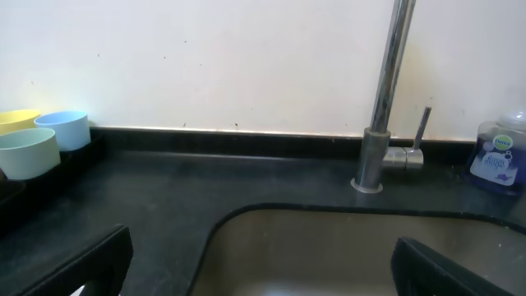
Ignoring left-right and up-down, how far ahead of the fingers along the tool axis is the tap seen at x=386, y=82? 0.310 m
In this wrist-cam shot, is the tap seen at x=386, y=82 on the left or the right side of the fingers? Right
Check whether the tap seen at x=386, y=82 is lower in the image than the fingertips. No
